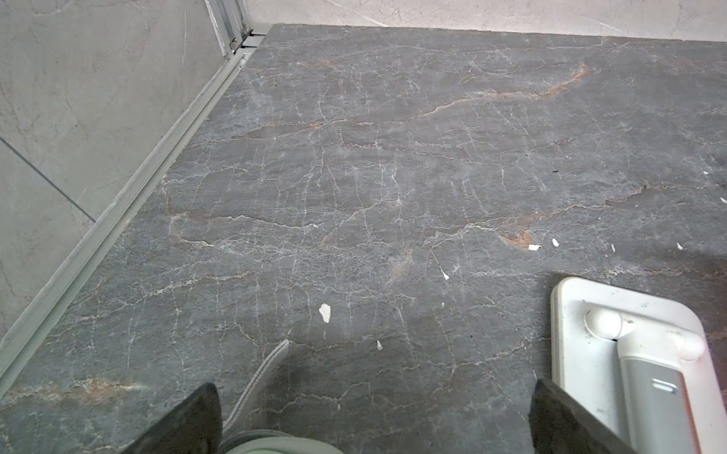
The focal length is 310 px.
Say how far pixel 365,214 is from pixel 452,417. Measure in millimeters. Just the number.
119
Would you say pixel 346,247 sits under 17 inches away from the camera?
yes
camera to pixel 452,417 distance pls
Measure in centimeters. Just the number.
14.0
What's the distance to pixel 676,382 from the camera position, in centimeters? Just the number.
11.9
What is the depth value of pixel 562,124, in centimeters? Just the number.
25.1
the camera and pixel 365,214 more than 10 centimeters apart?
yes
